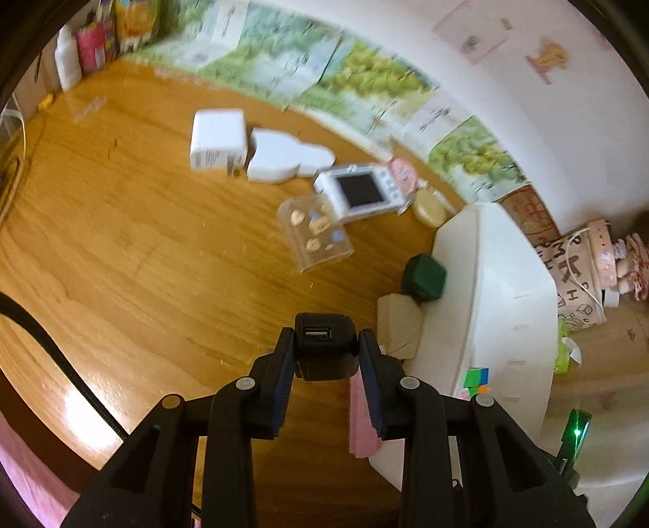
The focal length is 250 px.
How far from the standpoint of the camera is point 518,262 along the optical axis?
288 millimetres

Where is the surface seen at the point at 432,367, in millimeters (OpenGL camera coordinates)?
(92, -87, -186)

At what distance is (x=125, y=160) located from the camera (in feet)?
0.596

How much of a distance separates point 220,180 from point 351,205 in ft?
0.422

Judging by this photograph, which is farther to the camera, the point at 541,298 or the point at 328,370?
the point at 541,298

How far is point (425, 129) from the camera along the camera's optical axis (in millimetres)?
330

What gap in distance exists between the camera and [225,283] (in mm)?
194

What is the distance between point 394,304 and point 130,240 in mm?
245

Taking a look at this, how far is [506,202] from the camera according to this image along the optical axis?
14.43 inches

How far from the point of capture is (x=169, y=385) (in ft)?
0.497

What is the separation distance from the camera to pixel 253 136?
8.79 inches

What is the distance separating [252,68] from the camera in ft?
0.916

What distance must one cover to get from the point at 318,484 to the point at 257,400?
0.187m

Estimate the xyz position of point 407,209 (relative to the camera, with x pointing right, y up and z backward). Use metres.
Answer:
(0.104, 0.069, -0.296)

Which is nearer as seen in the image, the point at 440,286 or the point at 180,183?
the point at 180,183

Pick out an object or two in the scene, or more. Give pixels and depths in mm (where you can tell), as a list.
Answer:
- black USB charger (324,345): 112 mm
- white adapter (217,139): 194 mm
- clear sticker box (315,233)
- beige block (398,325): 215 mm
- white curved case (284,155): 226 mm
- white bin (501,284): 337 mm

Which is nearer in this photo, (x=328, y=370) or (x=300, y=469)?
(x=328, y=370)

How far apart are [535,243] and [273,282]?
538mm
